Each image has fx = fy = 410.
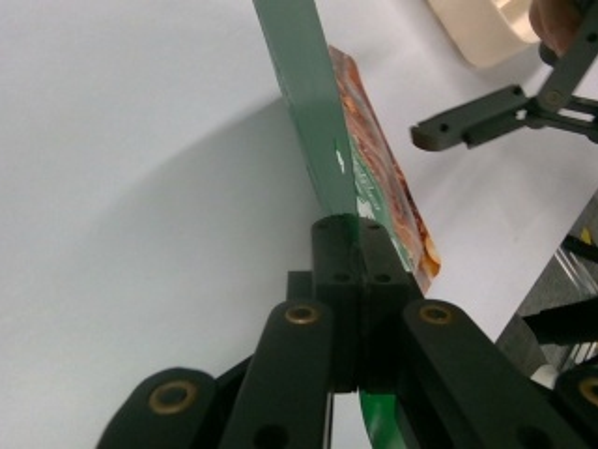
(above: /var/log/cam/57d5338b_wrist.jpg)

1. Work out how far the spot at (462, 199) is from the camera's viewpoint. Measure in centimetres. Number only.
30.0
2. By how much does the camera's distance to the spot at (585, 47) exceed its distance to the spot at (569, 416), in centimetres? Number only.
8.7
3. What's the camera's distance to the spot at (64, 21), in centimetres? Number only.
21.0
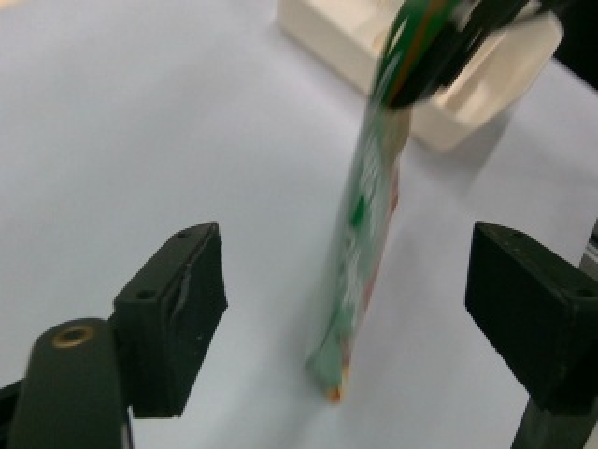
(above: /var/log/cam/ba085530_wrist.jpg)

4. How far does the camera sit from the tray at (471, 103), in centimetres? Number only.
41.0
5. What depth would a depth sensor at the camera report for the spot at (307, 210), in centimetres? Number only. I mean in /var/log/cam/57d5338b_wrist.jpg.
24.6
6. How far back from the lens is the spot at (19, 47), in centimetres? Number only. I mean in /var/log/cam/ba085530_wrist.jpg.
30.5
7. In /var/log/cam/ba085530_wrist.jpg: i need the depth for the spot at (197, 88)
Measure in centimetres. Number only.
33.4
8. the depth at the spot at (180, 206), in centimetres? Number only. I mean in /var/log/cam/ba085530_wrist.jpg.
28.7
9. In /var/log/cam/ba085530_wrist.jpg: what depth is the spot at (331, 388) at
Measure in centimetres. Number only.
26.2
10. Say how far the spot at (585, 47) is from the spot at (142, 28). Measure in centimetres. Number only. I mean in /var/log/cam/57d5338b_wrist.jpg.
21.2
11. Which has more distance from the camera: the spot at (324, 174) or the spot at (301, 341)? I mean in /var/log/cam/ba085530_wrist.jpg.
spot at (324, 174)
